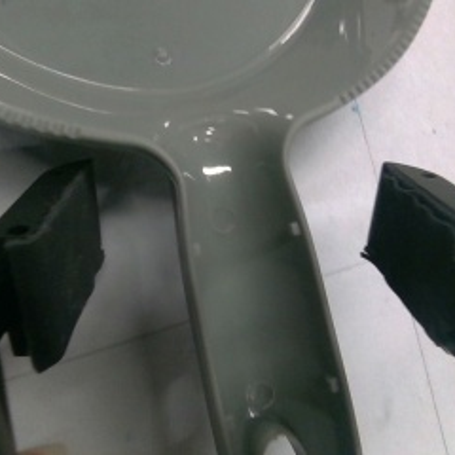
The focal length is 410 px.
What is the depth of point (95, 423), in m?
0.106
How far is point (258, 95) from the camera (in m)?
0.113
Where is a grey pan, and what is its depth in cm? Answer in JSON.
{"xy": [192, 80], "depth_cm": 11.5}
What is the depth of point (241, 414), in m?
0.084
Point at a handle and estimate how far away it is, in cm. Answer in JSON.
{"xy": [275, 383], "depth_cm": 8.8}
